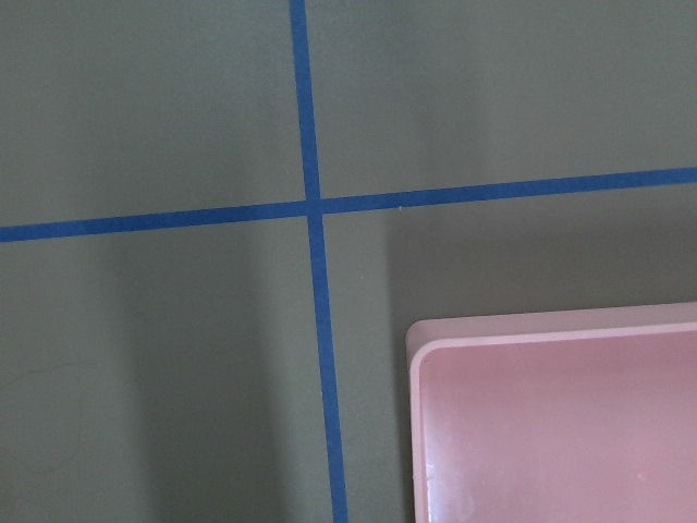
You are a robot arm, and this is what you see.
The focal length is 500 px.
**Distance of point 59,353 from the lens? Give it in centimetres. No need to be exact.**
around 34 cm

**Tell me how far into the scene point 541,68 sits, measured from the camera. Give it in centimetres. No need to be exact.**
around 33 cm

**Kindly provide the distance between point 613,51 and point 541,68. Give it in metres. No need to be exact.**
around 0.05 m

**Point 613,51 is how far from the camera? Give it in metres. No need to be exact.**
around 0.33 m

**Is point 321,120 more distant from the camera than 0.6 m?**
no

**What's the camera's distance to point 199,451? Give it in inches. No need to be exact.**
around 13 in

